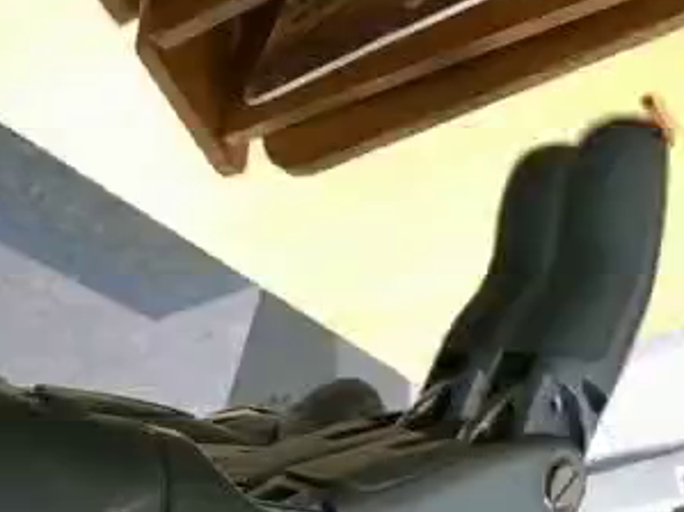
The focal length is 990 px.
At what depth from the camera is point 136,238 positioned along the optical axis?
1.830 metres

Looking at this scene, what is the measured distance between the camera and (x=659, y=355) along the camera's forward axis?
2731mm

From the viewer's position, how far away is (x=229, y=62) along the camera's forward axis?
0.198 meters

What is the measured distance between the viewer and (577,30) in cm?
16.4

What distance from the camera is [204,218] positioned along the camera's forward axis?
45.8 centimetres

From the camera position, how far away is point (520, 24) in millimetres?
163

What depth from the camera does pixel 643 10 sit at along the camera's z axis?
15.8 centimetres

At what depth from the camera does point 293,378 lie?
4.640 feet
